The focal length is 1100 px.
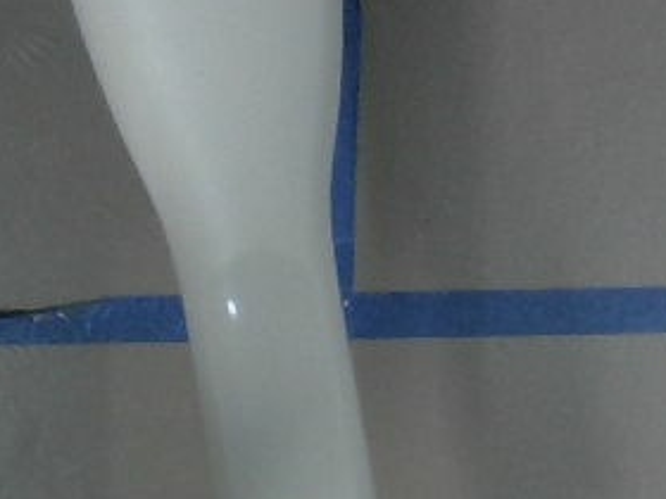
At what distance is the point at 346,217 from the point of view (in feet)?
0.703

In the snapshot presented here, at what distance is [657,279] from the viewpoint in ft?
0.742

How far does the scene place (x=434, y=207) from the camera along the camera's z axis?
0.709ft

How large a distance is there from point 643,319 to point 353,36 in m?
0.083

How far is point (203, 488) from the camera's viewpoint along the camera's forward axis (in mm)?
228

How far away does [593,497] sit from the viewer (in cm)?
23.9

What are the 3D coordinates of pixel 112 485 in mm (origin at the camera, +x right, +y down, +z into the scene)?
(-46, 50, 225)

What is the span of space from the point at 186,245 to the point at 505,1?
0.278 feet

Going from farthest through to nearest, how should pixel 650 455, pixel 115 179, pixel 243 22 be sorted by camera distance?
pixel 650 455, pixel 115 179, pixel 243 22

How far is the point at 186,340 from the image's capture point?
0.717 ft

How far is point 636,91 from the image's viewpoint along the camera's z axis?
215mm

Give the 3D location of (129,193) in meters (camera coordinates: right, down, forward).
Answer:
(-0.039, -0.011, 0.209)

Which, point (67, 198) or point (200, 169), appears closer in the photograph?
point (200, 169)

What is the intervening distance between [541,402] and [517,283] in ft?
0.089

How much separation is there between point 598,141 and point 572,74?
0.046 feet

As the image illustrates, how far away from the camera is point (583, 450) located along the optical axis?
0.772 ft

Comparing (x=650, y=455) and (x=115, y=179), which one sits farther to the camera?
(x=650, y=455)

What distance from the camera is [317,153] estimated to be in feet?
0.507

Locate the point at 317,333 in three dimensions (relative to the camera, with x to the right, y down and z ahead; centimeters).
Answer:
(-0.2, 1.2, 15.5)

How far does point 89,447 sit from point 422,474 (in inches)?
2.78

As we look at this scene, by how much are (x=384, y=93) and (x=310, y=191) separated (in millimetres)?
59

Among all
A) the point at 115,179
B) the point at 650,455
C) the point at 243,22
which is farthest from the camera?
the point at 650,455
